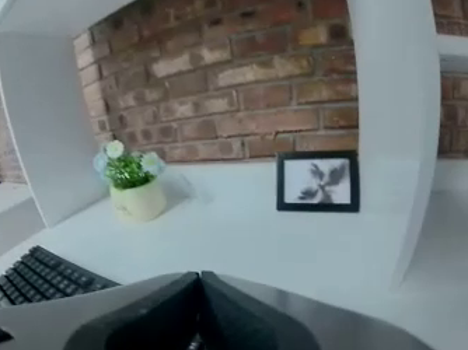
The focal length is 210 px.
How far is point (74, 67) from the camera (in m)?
0.537
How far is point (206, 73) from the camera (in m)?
0.478
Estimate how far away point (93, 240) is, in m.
0.405
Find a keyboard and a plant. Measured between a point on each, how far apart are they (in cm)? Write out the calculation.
Keyboard: at (41, 276), depth ≈ 26.4 cm
Plant: at (125, 170), depth ≈ 40.9 cm
Offset across the image ≈ 19.6 cm
Depth offset = 40.9 − 26.4 = 14.5 cm
Straight-line distance = √(offset across the image² + depth offset²) = √(19.6² + 14.5²) = 24.4 cm
